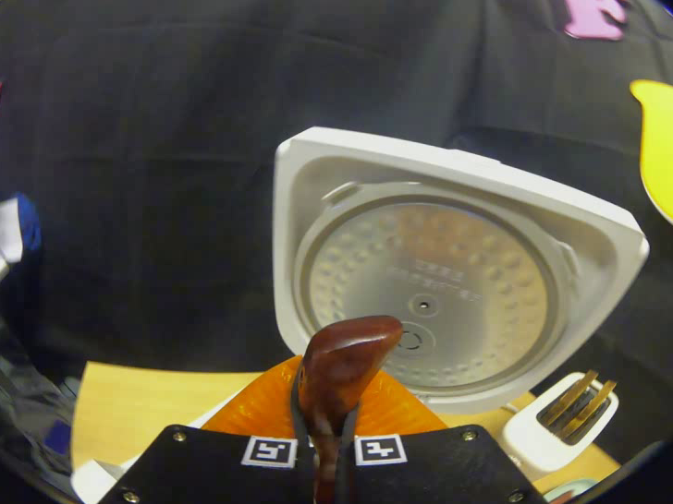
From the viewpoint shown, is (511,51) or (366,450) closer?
(366,450)

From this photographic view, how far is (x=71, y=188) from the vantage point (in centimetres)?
60.4

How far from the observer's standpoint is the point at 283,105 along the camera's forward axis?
2.529 feet

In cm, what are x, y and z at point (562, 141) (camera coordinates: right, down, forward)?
(40.5, -21.0, 37.4)

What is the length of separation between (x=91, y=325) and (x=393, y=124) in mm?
1226

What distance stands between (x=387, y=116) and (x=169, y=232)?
711mm

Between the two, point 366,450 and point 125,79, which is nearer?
point 366,450

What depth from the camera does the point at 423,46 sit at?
483 millimetres

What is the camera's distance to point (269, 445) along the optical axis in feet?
0.219

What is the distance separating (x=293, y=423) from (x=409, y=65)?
2.313 feet

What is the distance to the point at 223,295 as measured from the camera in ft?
3.140

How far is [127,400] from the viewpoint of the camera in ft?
1.084

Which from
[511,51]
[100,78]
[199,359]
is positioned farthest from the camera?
[199,359]

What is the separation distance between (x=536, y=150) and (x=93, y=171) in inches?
42.67

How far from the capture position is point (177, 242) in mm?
820

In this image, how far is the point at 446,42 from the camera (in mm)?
449

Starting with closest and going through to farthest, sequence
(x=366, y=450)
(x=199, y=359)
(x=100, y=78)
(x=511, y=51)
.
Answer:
(x=366, y=450)
(x=511, y=51)
(x=100, y=78)
(x=199, y=359)

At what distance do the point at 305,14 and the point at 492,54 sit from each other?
1.888 ft

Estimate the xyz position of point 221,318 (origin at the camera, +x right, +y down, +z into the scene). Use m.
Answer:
(-0.407, 0.274, 0.983)

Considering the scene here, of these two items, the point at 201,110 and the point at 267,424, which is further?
the point at 201,110

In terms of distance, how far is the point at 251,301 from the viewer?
0.974m

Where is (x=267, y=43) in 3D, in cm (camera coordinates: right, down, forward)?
(-19.6, -69.5, 65.3)

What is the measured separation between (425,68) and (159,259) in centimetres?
94.7
